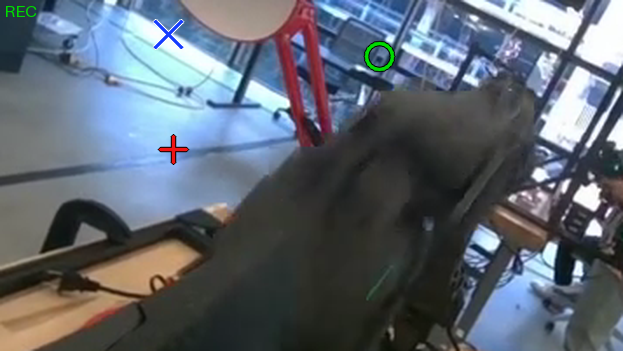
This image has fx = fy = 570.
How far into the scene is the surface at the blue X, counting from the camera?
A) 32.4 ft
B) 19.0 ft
B
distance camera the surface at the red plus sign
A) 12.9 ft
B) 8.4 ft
A
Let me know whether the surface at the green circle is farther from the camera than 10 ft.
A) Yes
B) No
A
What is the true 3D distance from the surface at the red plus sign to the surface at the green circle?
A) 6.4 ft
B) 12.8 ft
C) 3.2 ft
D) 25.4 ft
A
